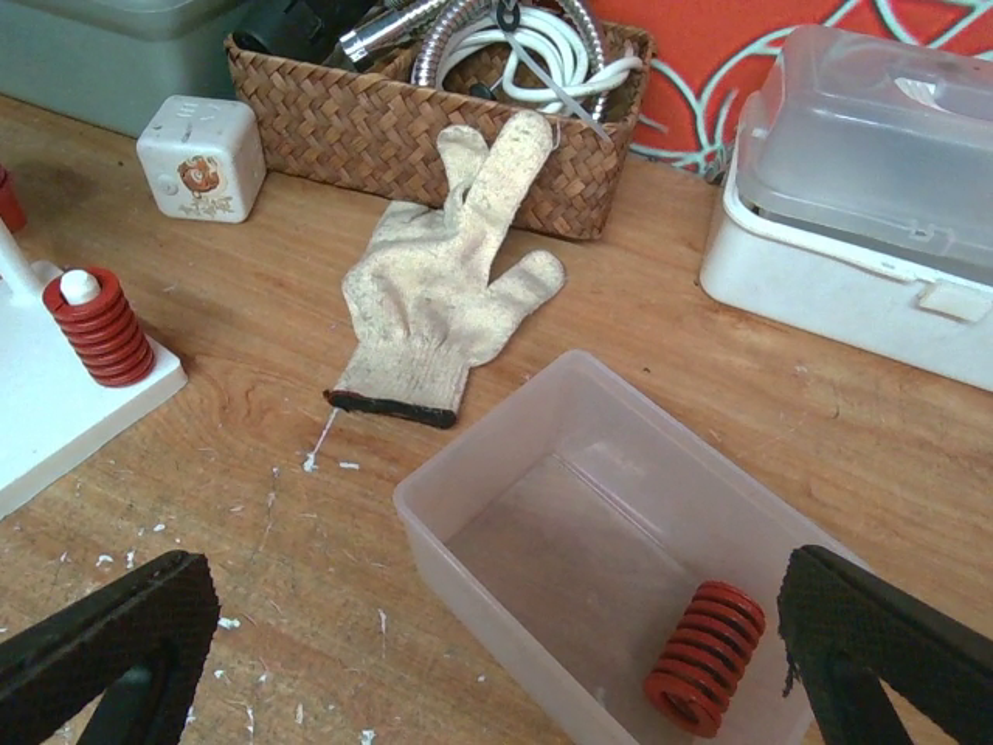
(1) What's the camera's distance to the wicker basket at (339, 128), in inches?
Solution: roughly 15.2 in
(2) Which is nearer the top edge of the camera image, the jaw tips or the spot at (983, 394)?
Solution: the spot at (983, 394)
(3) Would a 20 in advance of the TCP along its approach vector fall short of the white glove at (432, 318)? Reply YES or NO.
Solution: NO
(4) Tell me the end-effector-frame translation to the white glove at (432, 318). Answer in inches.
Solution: left 1.6 in, down 2.3 in, forward 9.9 in
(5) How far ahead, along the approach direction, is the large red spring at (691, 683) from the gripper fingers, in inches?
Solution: roughly 3.1 in
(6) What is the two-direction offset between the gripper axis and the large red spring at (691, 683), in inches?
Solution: right 2.9 in, down 5.3 in
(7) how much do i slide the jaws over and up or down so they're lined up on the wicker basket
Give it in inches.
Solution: left 4.2 in, up 1.5 in
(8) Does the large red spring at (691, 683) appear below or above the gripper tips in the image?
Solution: below
